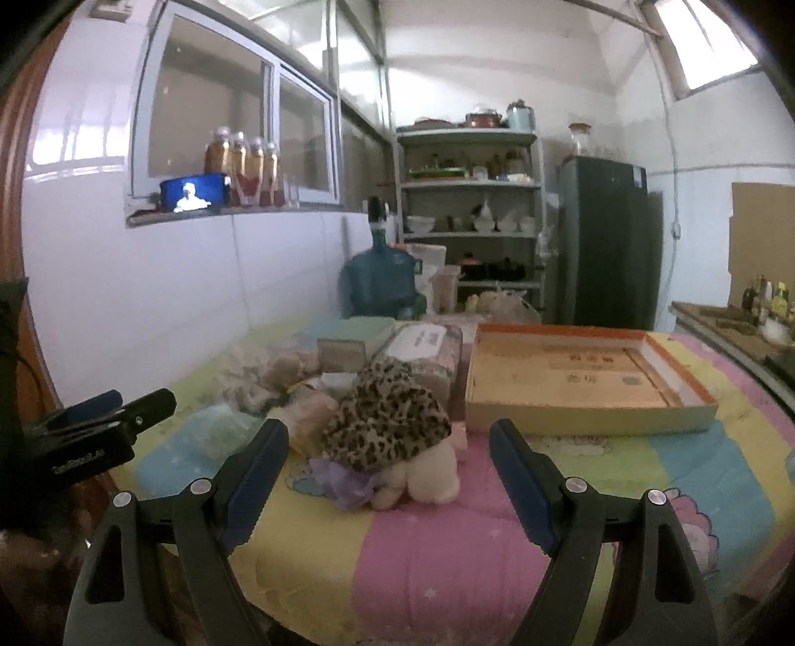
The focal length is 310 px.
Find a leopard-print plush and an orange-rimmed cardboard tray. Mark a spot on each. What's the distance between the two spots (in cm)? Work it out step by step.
Leopard-print plush: at (390, 418), depth ≈ 20.7 cm
Orange-rimmed cardboard tray: at (559, 380), depth ≈ 33.1 cm
Gap in the image plane ≈ 20.4 cm
Depth gap = 33.1 − 20.7 = 12.4 cm
Straight-line distance = √(gap in the image plane² + depth gap²) = √(20.4² + 12.4²) = 23.9 cm
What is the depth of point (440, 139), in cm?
182.2
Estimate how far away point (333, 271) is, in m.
1.054
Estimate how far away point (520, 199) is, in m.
1.936
